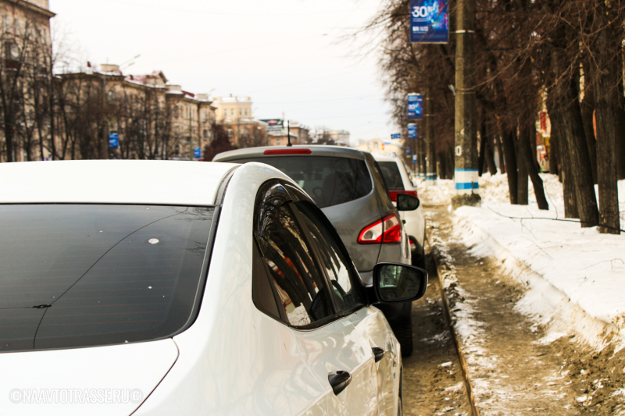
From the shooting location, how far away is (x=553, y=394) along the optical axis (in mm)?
4320

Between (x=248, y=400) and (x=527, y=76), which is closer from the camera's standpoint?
(x=248, y=400)

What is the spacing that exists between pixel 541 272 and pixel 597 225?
13.7 ft

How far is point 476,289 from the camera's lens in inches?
318

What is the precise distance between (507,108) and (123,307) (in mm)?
19166

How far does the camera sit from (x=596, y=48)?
959 centimetres

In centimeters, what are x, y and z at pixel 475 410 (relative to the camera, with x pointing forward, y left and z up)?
(423, -110, -136)

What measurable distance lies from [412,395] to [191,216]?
3.68 meters

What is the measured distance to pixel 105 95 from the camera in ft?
140

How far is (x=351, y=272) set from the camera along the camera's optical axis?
9.72 ft

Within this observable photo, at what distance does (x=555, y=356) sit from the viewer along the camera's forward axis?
5.08 meters

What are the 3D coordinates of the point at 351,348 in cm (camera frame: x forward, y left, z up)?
(221, -14, -50)

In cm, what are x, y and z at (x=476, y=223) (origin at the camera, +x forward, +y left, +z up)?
(1346, -353, -34)

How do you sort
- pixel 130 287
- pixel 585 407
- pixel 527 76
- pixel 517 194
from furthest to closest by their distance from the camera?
pixel 517 194, pixel 527 76, pixel 585 407, pixel 130 287

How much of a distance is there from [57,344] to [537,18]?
10108 millimetres

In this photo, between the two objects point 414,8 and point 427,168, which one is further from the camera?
point 427,168

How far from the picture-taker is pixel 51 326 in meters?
1.48

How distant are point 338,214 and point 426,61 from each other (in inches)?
781

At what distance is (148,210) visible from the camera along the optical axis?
1.82m

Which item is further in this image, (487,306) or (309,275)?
(487,306)

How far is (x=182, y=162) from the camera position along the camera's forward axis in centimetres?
234

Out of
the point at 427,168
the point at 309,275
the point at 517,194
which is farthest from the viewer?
the point at 427,168

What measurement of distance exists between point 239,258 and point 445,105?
99.2 feet
